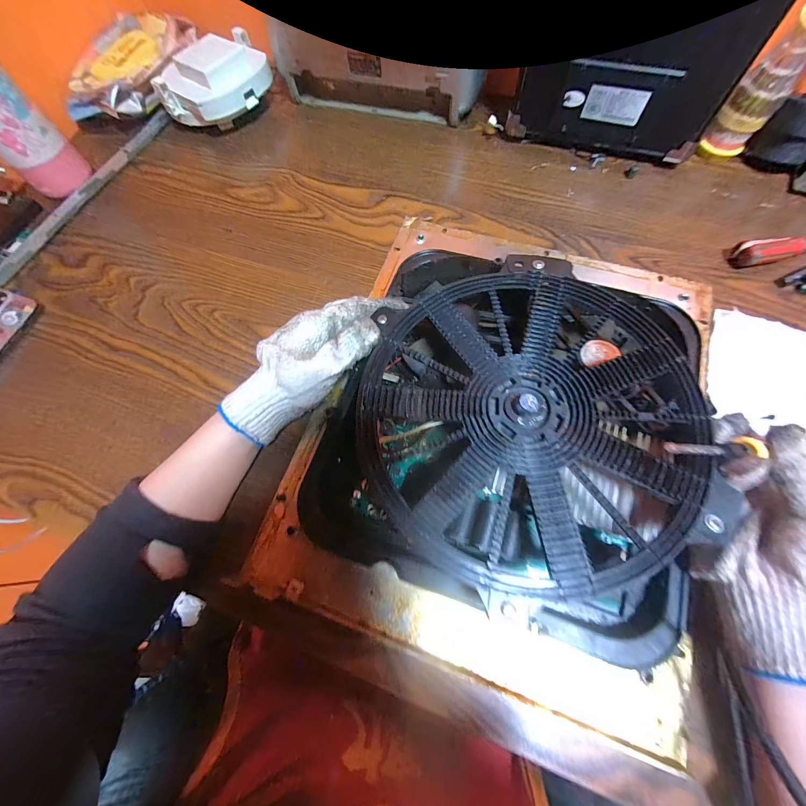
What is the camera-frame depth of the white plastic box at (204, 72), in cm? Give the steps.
Opposite edges: (172, 119), (257, 49)
Real span across the line of sight ≈ 14.6 cm
Apparent span = sqrt((257 - 172)^2 + (119 - 49)^2) = 110 px
Focal length ≈ 340 px
Depth = focal length * real span / apparent span = 340 * 14.6 / 110 = 45.1 cm
